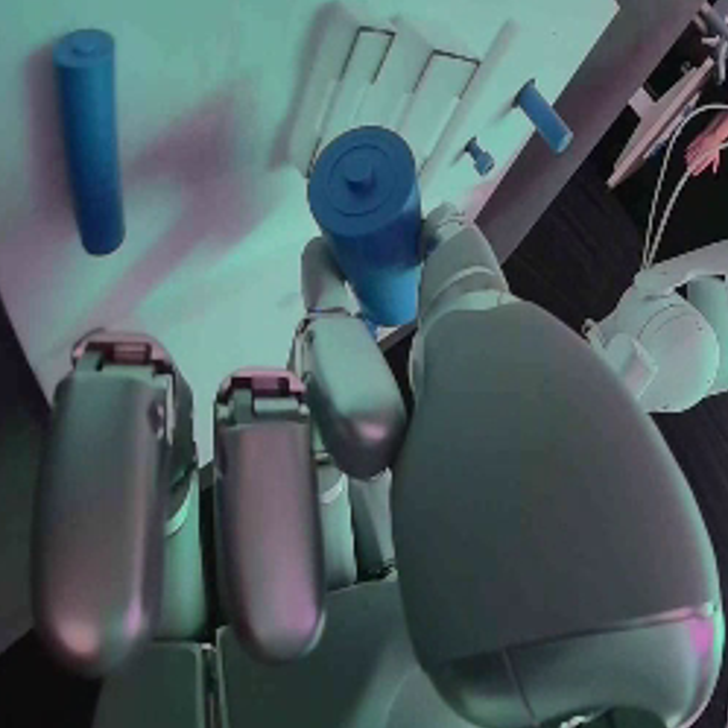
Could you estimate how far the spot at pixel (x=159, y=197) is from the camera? Roughly 4.8 inches
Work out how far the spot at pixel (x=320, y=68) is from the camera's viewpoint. Roughly 4.8 inches
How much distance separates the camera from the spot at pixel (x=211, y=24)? Roughly 3.5 inches
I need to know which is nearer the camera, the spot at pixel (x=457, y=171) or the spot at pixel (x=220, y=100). The spot at pixel (x=220, y=100)
